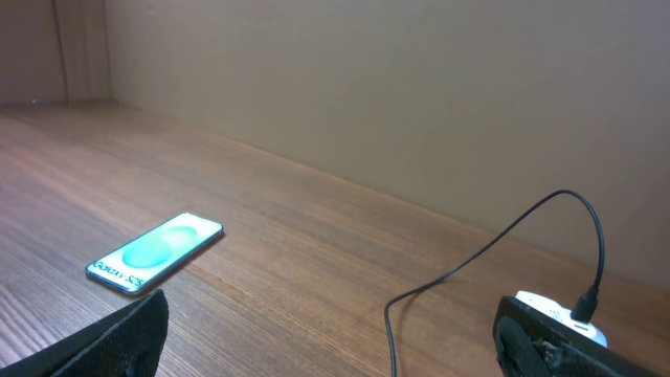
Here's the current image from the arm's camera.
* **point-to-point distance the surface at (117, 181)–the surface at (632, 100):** 74.9 cm
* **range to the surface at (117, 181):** 52.4 cm
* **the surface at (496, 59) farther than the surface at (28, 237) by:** 13.2 cm
